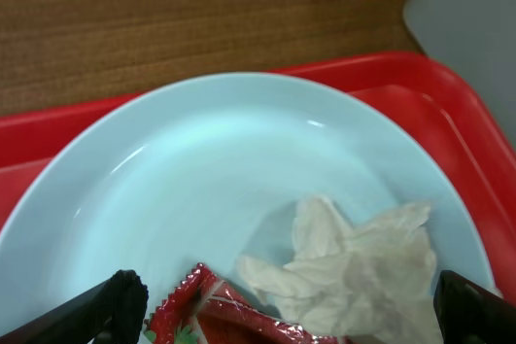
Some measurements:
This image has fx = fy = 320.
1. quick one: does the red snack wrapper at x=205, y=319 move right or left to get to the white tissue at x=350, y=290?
right
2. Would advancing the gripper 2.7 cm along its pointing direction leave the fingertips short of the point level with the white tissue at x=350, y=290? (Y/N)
N.
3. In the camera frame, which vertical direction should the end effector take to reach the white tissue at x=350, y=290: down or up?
down
